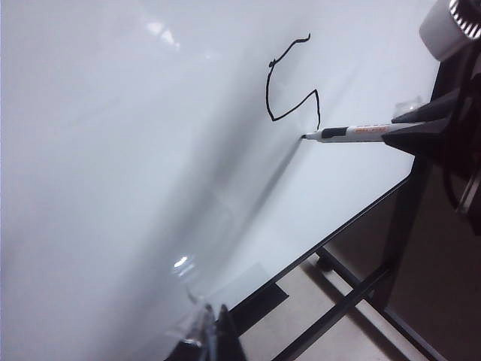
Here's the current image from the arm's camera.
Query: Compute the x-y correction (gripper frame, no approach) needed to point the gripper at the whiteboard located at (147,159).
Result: left 0.070 m; down 0.035 m
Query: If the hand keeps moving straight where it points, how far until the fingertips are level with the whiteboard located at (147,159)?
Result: about 0.175 m
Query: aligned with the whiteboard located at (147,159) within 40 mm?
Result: no
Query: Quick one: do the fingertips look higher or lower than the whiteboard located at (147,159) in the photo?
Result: lower
